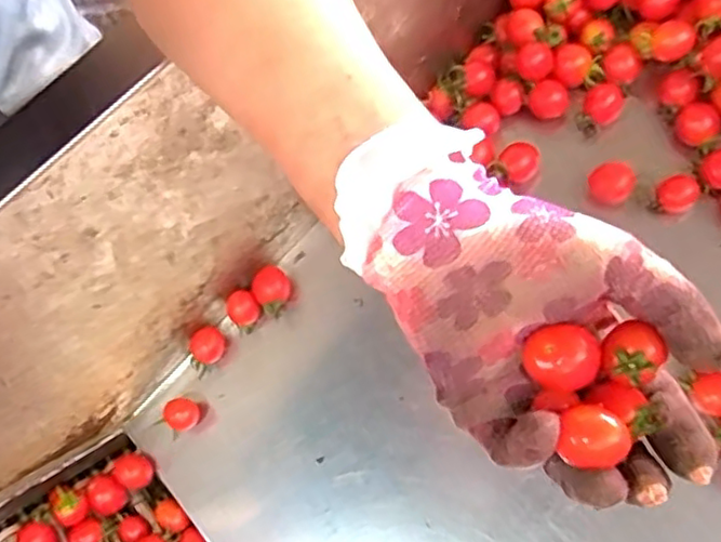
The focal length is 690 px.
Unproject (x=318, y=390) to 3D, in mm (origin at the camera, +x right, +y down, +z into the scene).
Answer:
(-33, 93, 524)

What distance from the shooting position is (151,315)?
0.490 m

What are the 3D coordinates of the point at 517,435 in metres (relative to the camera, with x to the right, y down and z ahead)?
(0.060, 0.063, 0.258)

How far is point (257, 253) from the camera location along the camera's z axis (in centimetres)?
53.6

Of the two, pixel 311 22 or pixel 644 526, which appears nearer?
pixel 311 22

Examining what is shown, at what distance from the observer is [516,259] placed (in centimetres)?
25.7

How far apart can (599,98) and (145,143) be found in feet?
1.020

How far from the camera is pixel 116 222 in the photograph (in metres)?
0.410

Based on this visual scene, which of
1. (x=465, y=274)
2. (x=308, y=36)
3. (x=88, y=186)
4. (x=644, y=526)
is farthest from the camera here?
(x=644, y=526)

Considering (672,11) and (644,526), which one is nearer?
(644,526)

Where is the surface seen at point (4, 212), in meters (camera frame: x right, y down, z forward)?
(-0.183, -0.028, 0.355)

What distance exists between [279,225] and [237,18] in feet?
0.777

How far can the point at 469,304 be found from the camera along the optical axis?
0.262 m

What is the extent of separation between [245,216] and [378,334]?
131 mm

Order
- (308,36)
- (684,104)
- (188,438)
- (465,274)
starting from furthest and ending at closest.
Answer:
(188,438), (684,104), (308,36), (465,274)

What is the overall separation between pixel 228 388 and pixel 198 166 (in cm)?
19.6

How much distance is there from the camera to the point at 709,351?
9.80 inches

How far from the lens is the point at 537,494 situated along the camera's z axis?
450 mm

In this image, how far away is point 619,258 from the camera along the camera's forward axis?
0.846ft

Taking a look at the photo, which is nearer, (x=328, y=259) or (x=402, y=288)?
(x=402, y=288)

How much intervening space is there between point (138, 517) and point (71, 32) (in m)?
0.392

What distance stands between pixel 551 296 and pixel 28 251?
0.281 m

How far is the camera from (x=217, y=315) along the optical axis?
1.808 ft
